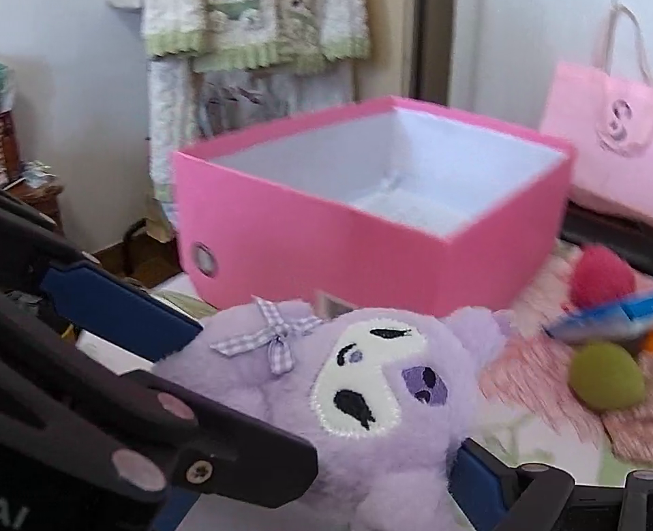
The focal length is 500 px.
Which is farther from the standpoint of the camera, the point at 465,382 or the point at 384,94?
the point at 384,94

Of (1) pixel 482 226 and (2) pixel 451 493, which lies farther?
(1) pixel 482 226

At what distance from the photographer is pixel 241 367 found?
14.0 cm

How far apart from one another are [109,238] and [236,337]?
165.6 centimetres

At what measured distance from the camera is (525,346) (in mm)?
337

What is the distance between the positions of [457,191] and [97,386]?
0.481 m

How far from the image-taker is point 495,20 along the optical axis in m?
0.970

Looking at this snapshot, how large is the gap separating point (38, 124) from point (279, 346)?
1.522 meters

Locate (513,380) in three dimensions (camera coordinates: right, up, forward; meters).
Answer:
(0.120, -0.071, 0.305)

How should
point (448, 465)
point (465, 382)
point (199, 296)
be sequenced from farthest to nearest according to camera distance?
point (199, 296) → point (465, 382) → point (448, 465)

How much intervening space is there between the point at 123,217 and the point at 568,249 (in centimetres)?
151.9

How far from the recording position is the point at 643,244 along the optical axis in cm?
81.1

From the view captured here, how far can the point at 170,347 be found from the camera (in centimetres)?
16.1

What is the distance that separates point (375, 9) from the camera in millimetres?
1222

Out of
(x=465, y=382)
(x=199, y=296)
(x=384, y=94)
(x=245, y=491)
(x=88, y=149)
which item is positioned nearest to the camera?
(x=245, y=491)

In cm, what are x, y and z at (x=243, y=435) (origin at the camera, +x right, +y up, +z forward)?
(-1.7, -3.4, 9.8)

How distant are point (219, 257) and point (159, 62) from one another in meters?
0.829

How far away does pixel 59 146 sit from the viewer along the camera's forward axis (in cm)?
139.8

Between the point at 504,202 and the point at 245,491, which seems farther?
the point at 504,202

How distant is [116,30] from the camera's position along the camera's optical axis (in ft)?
4.597

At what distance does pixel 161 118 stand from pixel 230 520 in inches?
39.49

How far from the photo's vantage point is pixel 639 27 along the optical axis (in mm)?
798

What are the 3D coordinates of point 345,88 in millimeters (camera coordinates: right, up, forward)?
(52, 477, 1317)
